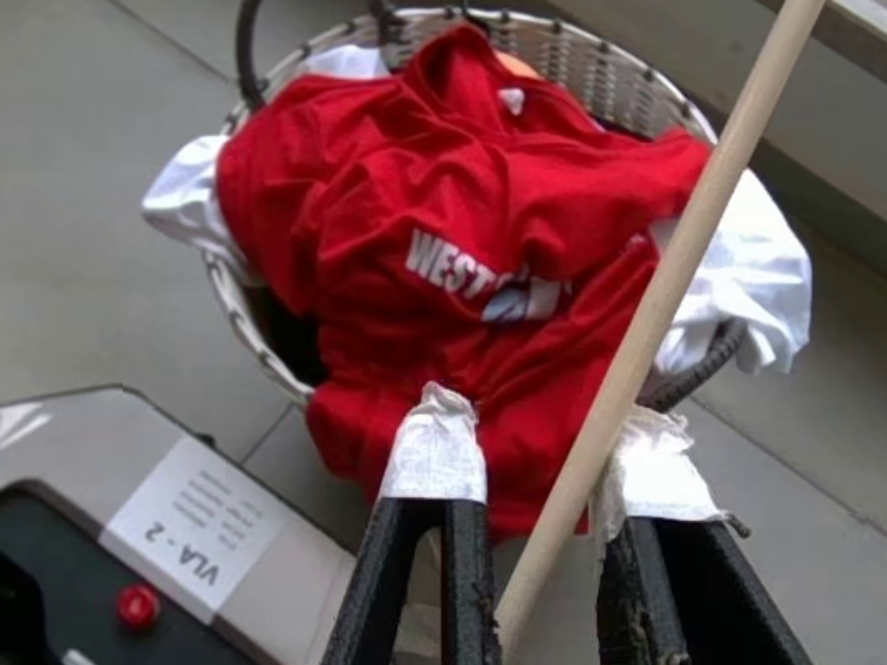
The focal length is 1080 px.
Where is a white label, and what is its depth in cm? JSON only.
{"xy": [201, 521], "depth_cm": 75.3}
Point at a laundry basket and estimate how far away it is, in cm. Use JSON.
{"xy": [620, 90], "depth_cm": 77.3}
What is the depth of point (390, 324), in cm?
69.4
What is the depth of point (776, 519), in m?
1.02
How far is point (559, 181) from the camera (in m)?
0.66
